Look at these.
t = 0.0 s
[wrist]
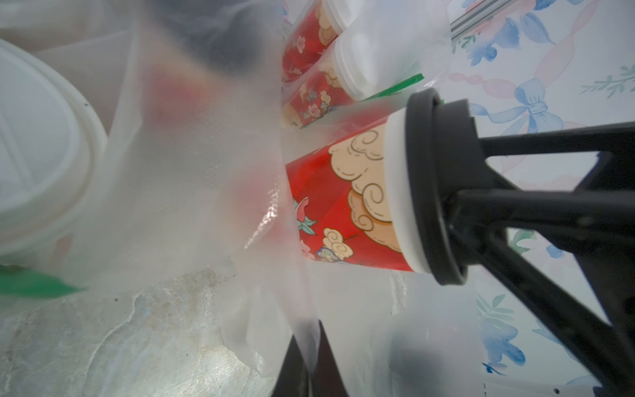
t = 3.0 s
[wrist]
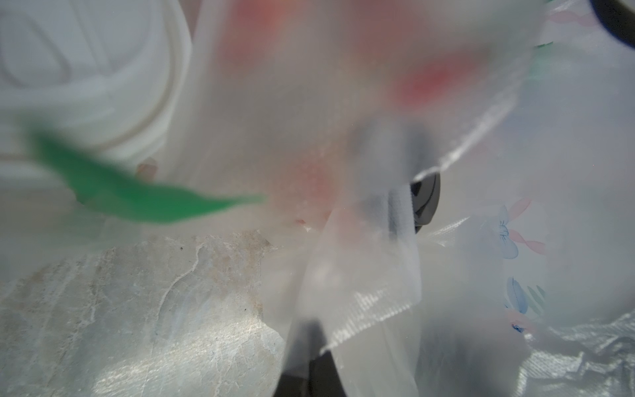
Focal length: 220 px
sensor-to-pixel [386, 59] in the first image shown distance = 28.4 centimeters.
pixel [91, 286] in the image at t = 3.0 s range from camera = 18.3 centimeters.
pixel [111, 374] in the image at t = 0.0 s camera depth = 21.2 centimeters.
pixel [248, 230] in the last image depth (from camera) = 25.9 centimeters.
